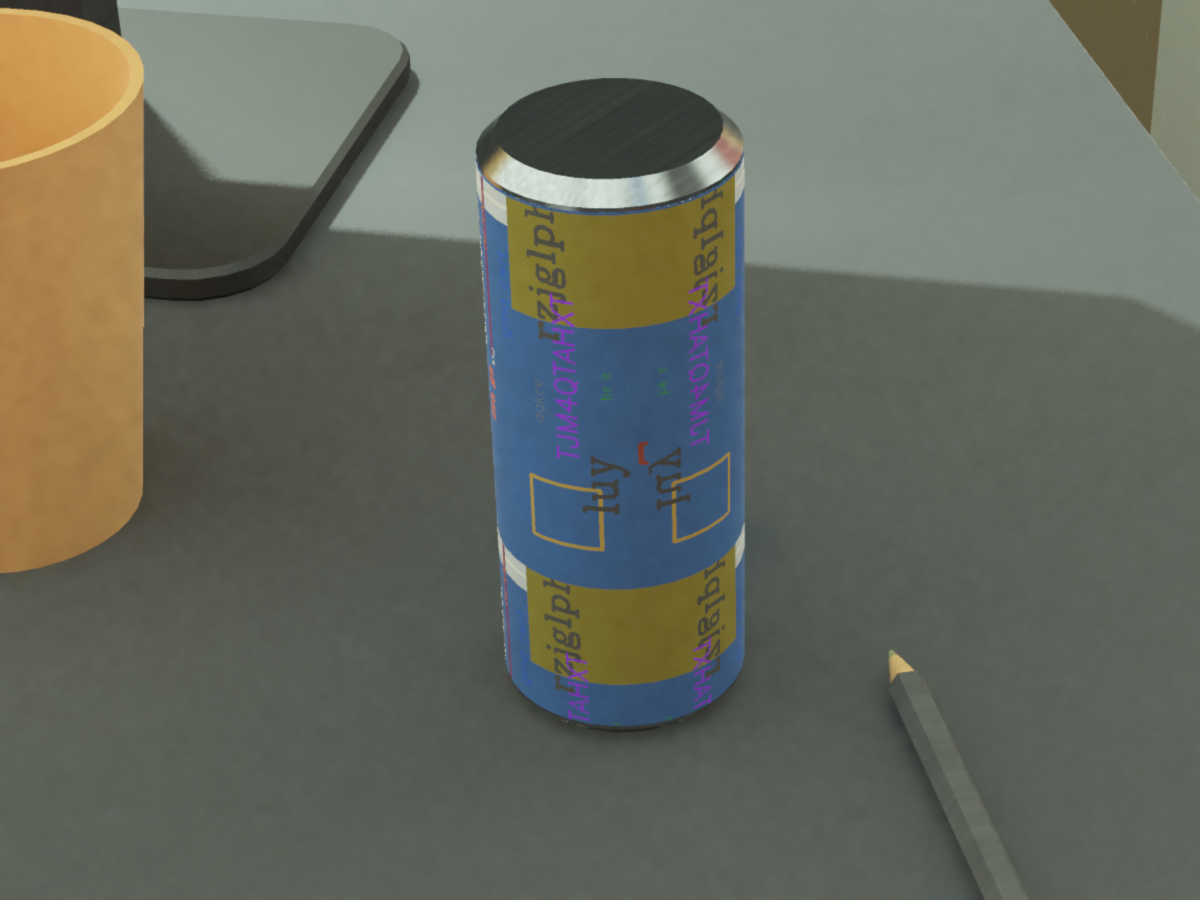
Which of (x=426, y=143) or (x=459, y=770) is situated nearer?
(x=459, y=770)

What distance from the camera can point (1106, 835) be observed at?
1.818ft

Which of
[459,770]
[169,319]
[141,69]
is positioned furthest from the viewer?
[169,319]

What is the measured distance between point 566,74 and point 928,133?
0.121m

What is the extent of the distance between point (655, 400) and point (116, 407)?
160 millimetres

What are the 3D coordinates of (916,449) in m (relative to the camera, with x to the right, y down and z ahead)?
(0.079, 0.000, 0.677)

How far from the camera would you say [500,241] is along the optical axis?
52.9cm

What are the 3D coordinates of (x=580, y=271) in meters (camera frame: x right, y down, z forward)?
(-0.004, -0.034, 0.521)

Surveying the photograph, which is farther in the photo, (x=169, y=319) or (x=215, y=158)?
(x=215, y=158)

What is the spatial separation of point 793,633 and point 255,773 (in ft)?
0.413

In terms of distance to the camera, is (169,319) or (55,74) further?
(169,319)

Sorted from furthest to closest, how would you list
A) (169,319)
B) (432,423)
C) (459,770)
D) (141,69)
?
(169,319) > (432,423) > (141,69) > (459,770)

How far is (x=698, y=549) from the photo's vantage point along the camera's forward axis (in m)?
0.562

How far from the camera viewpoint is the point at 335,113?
0.825 m

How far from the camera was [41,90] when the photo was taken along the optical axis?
2.135 ft

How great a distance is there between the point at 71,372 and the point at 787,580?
0.172 meters

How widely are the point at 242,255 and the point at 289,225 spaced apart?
2.1cm

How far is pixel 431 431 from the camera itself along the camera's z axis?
2.267ft

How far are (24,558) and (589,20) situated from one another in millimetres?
337

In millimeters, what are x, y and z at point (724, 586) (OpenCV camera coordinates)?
(26, 29, 574)

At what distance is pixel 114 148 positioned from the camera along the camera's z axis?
1.963 feet

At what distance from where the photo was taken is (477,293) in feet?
2.461

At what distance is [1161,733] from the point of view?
22.88 inches
